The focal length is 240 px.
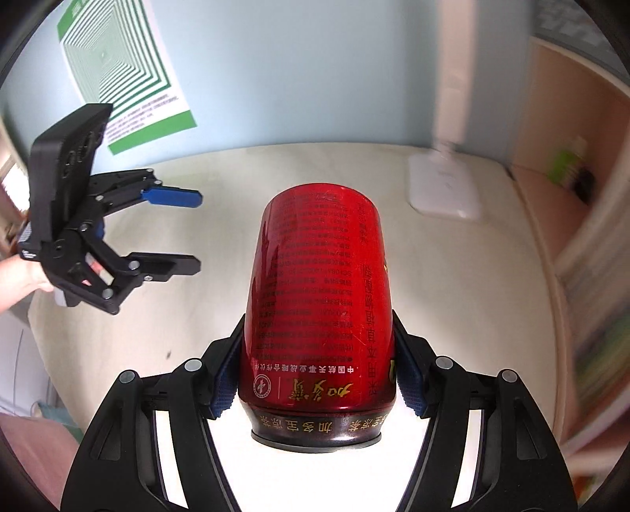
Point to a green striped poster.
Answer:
(122, 75)

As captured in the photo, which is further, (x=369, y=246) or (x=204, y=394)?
(x=369, y=246)

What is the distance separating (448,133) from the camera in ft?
0.954

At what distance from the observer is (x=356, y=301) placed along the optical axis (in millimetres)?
86

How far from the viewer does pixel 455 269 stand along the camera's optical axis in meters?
0.256

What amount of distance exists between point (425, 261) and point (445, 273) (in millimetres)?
30

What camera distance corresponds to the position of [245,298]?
0.283 meters

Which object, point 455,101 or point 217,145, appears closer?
point 455,101

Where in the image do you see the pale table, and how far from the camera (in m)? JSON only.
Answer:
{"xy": [221, 244], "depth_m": 0.342}

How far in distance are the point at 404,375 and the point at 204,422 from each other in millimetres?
73

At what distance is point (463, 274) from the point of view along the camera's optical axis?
0.823 ft

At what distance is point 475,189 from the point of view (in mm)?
322

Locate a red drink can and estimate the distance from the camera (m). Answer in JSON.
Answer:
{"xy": [319, 299], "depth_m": 0.083}

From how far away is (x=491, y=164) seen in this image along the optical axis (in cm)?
35.5

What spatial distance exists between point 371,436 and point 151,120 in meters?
0.792

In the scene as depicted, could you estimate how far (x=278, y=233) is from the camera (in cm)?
9.9

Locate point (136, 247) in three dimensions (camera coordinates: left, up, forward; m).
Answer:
(0.363, 0.019, 0.384)

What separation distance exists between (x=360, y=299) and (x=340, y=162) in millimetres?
372

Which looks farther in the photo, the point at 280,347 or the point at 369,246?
the point at 369,246

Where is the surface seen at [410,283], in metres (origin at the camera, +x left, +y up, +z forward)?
(-0.104, -0.029, 0.259)
